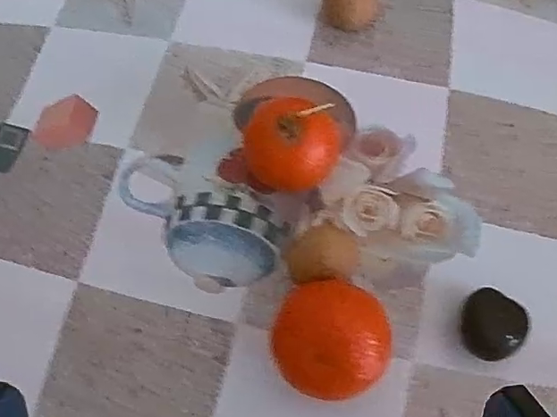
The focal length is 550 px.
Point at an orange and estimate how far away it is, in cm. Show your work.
Location: (332, 328)
Endpoints: (271, 339), (391, 339)
Apparent span = 391 − 271 = 120 px
Physical span ≈ 3.9 cm
Distance = focal length × physical span / apparent span = 550 × 3.9 / 120 = 17.9 cm
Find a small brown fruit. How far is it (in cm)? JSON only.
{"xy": [352, 5], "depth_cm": 23.3}
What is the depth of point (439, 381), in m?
0.189
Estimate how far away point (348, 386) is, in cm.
16.6
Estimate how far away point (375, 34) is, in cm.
24.8
